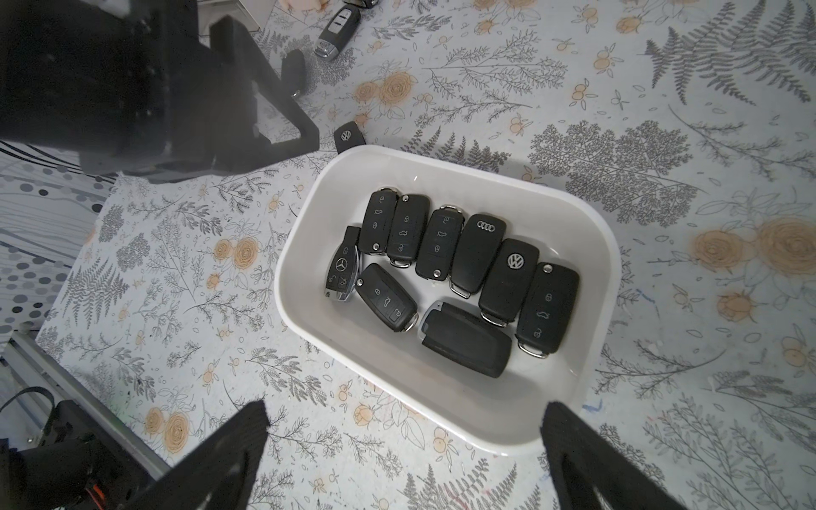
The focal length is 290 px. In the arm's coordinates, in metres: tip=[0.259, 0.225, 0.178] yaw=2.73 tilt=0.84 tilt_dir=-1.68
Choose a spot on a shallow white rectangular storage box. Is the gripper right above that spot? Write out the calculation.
Shallow white rectangular storage box: pixel (491, 411)
Going straight down, the gripper lands at: (466, 383)
Error right in the image ≈ 0.019 m
Error up in the image ≈ -0.017 m
Image right, in the arm's axes = (cos(yaw), sin(yaw)) = (cos(2.73), sin(2.73)) = (-0.916, 0.400)
Image up, in the arm's axes = (-sin(yaw), cos(yaw)) = (-0.400, -0.916)
Move = error right * image right + error up * image up = 0.019 * (-0.916, 0.400) + (-0.017) * (-0.400, -0.916) = (-0.011, 0.023) m
Target = tip + move = (0.259, 0.225) + (-0.011, 0.023) = (0.248, 0.248) m
Length of the move = sqrt((-0.011)^2 + 0.023^2) = 0.025 m
Lined up (within 0.02 m)? 0.025 >= 0.02, so no
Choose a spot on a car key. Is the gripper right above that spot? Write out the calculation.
Car key: pixel (553, 287)
Going straight down, the gripper lands at: (466, 383)
Error right in the image ≈ 0.074 m
Error up in the image ≈ 0.067 m
Image right, in the arm's axes = (cos(yaw), sin(yaw)) = (cos(2.73), sin(2.73)) = (-0.916, 0.400)
Image up, in the arm's axes = (-sin(yaw), cos(yaw)) = (-0.400, -0.916)
Move = error right * image right + error up * image up = 0.074 * (-0.916, 0.400) + 0.067 * (-0.400, -0.916) = (-0.095, -0.032) m
Target = tip + move = (0.259, 0.225) + (-0.095, -0.032) = (0.164, 0.193) m
Length of the move = sqrt((-0.095)^2 + (-0.032)^2) = 0.100 m
Lined up (within 0.02 m)? 0.100 >= 0.02, so no
